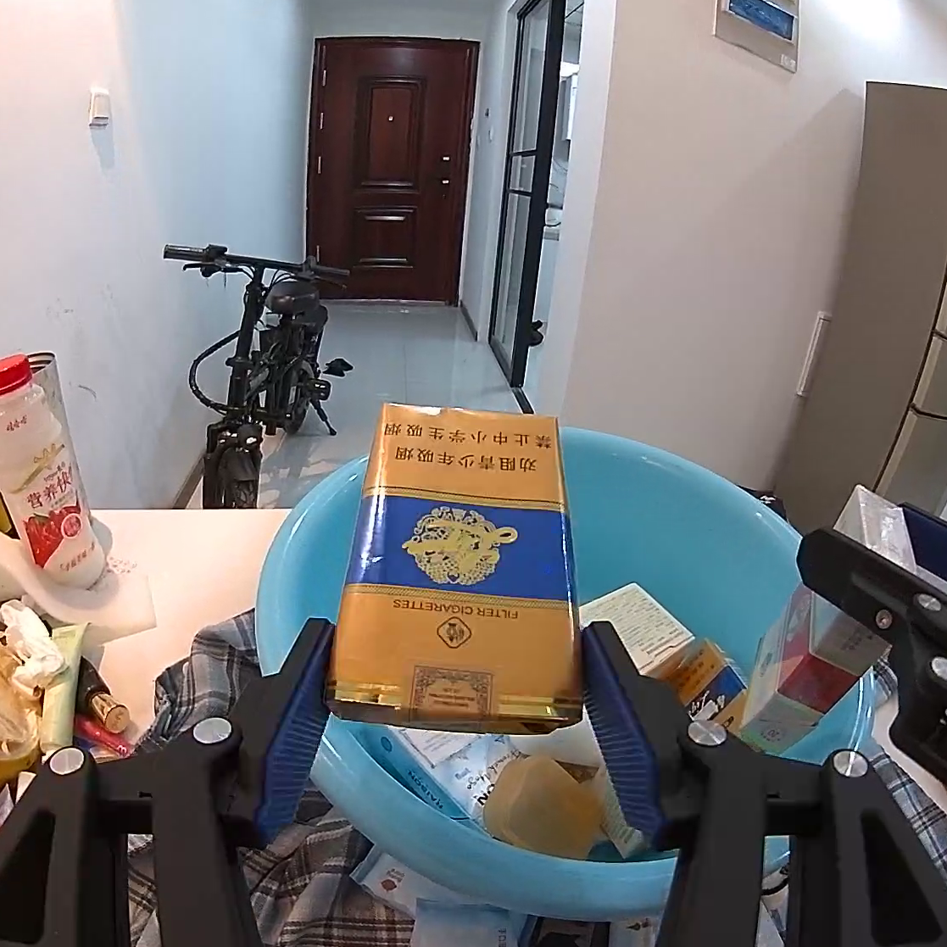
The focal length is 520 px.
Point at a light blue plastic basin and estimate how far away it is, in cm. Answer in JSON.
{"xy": [656, 520], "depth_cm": 33.7}
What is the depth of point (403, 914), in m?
0.194
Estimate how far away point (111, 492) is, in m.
1.129
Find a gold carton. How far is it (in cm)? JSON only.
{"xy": [458, 624], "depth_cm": 10.9}
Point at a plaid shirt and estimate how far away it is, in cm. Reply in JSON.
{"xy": [350, 933], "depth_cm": 18.2}
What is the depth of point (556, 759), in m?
0.225
